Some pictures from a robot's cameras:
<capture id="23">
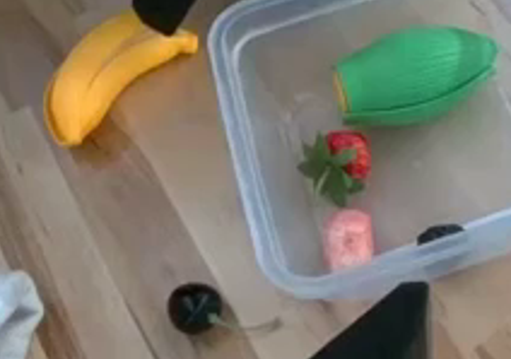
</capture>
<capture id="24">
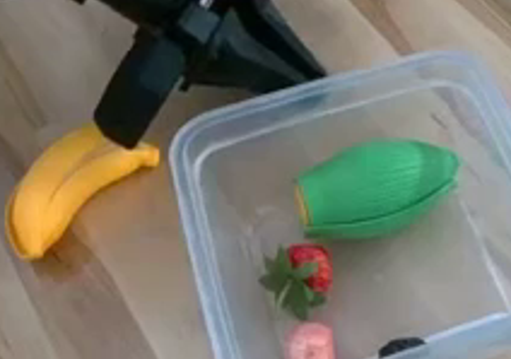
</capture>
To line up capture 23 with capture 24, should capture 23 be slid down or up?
Down
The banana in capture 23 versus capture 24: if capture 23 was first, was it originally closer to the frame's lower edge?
No
